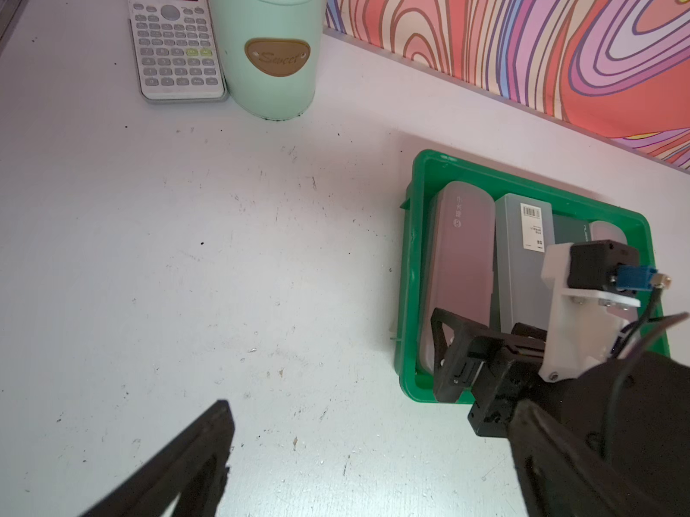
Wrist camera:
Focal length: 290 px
> From the camera, how far is the point at (353, 383)?
From the lens, the point at (353, 383) is about 0.308 m away.
> I need the actual distance from the point at (230, 169) to the calculator seen at (175, 49), not the on-screen one.
In the real scene, the point at (230, 169) and the calculator seen at (175, 49) are separated by 0.133 m, point to point.
> Please report the distance between the lens and the point at (177, 374).
The depth at the point at (177, 374) is 0.279 m.
> From where the camera stands, is the pale green cup or the point at (209, 465) closer?
Out of the pale green cup and the point at (209, 465), closest to the camera is the point at (209, 465).
